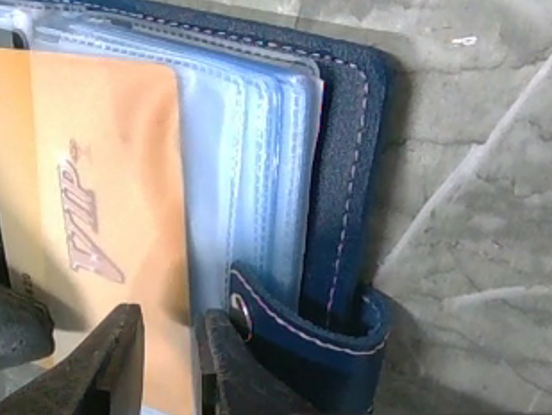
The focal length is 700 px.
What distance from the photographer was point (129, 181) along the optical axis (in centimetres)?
14.2

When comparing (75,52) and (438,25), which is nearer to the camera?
(438,25)

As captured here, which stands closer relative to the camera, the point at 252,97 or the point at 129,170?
the point at 252,97

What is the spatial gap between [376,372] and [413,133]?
0.135 ft

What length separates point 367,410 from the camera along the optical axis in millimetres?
128

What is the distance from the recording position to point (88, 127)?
0.142 m

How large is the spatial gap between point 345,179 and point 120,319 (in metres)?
0.050

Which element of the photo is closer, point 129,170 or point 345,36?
point 345,36

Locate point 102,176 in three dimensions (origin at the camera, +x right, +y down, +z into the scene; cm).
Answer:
(-3.6, -0.7, 14.5)

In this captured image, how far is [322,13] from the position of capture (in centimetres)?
12.1

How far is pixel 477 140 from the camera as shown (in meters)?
0.112

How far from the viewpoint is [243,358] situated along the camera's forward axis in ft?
0.365

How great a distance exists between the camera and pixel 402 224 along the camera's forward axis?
124mm

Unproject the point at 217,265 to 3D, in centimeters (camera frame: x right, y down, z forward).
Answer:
(-1.2, 1.2, 13.9)

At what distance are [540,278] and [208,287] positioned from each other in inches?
2.45

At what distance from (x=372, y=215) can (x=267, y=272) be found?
22 mm

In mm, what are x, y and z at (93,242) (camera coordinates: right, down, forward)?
(-41, 8, 154)

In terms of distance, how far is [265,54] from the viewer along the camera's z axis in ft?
0.402

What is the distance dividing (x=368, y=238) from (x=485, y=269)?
2.1 centimetres

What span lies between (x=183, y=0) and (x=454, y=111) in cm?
5.8

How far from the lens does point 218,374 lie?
10.2 cm
